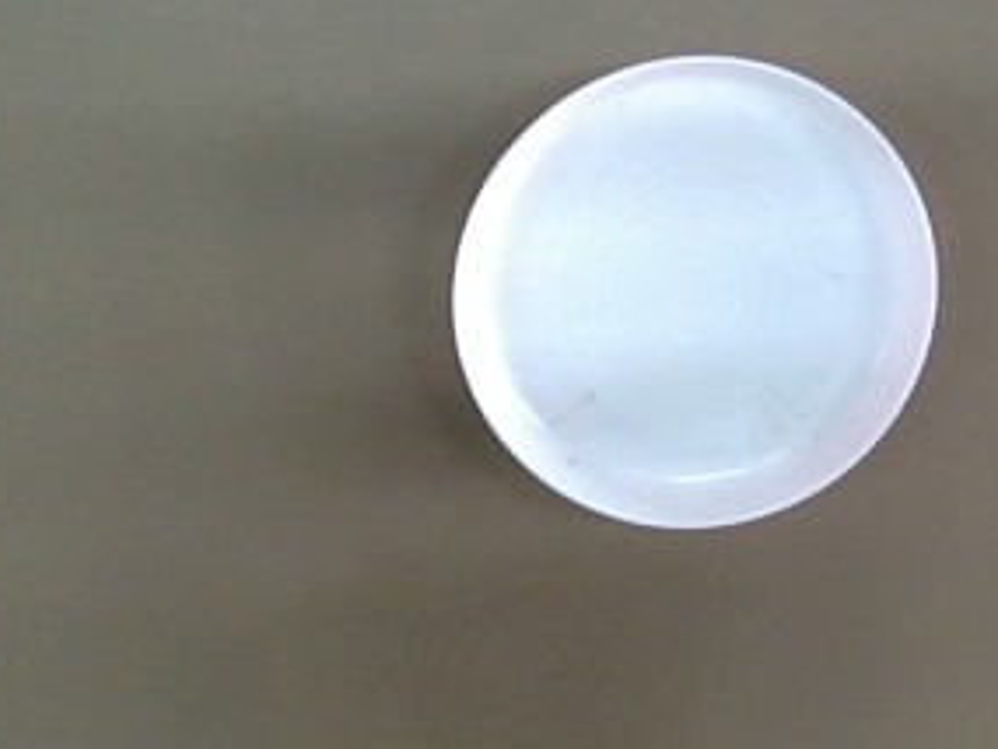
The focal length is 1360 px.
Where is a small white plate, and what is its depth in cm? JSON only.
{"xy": [698, 246], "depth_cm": 52.5}
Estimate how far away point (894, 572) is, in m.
0.577
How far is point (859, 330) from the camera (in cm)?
54.1
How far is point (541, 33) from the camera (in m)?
0.497
